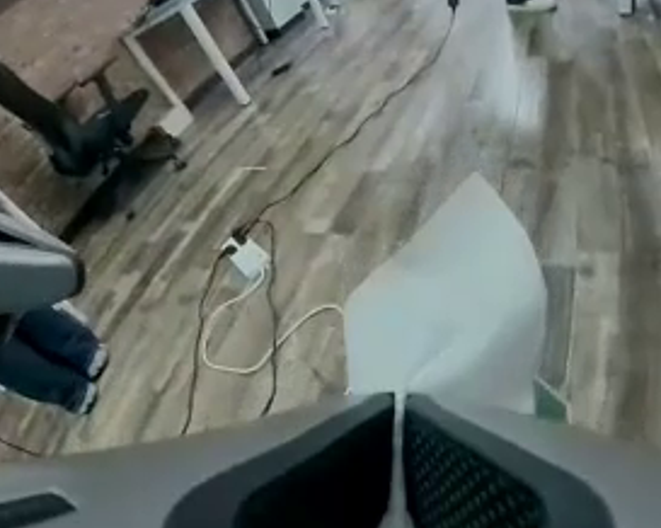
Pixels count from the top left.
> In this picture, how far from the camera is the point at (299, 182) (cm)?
129.0
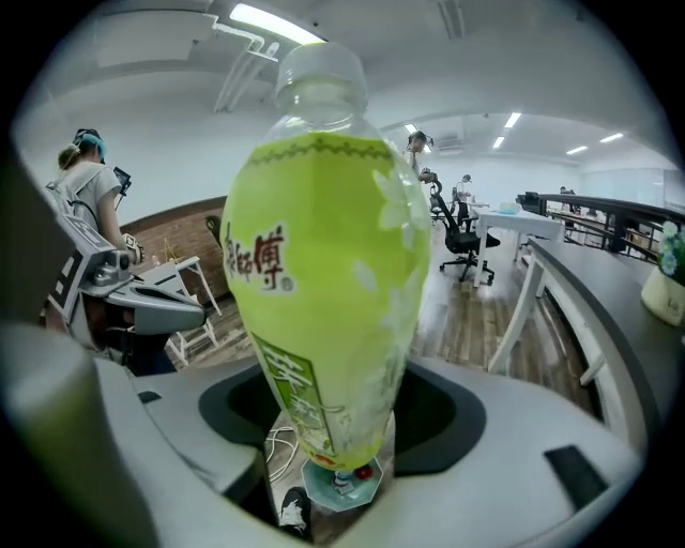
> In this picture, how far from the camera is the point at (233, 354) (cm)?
106.1
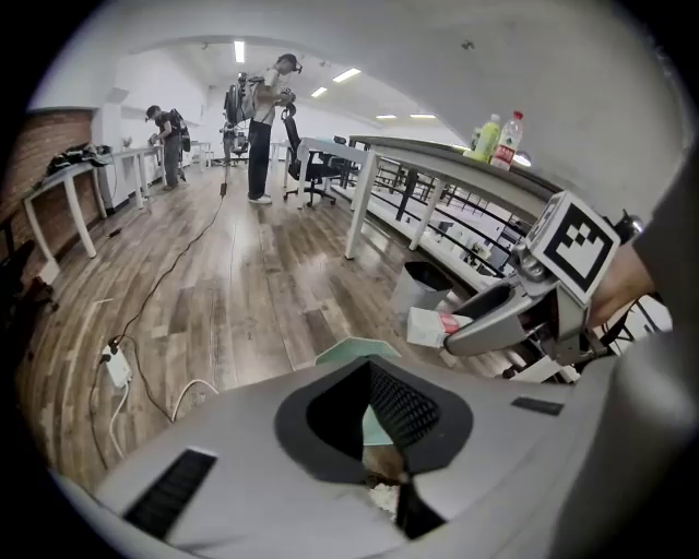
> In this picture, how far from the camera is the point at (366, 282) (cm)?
96.6
